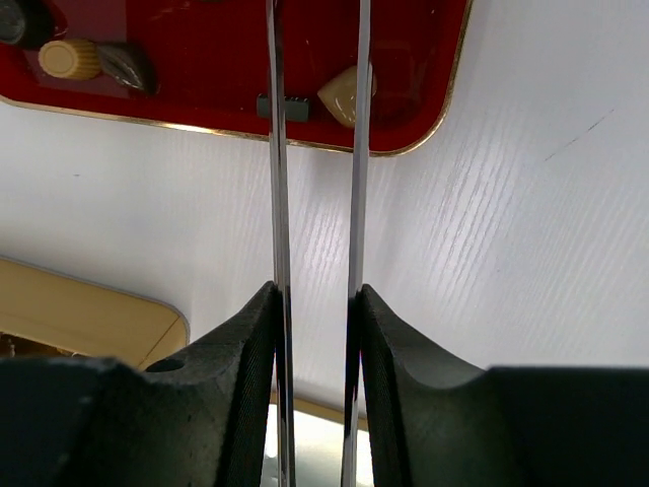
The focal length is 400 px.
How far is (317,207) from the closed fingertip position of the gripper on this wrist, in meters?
0.083

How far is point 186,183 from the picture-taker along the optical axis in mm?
228

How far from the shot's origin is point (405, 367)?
0.236ft

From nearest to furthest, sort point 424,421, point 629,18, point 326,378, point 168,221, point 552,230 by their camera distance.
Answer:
point 424,421
point 629,18
point 552,230
point 168,221
point 326,378

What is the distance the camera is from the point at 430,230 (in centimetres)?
22.0

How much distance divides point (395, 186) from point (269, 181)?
6.9cm

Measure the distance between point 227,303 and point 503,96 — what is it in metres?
0.197

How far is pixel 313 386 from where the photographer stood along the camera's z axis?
27.6cm

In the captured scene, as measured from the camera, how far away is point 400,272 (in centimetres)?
23.3

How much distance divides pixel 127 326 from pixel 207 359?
0.607 ft

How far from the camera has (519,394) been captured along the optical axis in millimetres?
32

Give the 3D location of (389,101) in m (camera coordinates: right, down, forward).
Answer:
(0.032, -0.070, 0.196)

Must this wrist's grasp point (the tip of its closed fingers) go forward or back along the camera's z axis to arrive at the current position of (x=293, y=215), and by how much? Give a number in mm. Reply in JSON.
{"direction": "forward", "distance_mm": 78}

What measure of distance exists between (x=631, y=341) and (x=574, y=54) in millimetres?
168

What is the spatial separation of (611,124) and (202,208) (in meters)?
0.218

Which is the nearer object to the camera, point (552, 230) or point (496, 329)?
point (552, 230)

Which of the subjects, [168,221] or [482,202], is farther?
[168,221]

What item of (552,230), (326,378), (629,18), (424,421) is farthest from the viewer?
(326,378)

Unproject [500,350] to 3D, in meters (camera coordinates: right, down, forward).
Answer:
(0.108, 0.067, 0.245)

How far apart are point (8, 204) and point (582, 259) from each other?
0.345m

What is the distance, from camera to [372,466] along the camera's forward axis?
77 millimetres

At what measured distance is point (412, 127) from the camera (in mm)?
188

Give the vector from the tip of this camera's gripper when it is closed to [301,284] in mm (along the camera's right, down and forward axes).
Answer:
(-12, 8, 95)

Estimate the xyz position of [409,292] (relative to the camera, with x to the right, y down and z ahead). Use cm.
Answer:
(5.0, 3.0, 23.8)

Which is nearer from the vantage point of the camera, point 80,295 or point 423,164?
point 423,164

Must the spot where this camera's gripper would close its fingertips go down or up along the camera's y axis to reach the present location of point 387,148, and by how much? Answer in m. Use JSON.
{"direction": "up", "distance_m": 0.063}

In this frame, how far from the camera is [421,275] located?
232mm
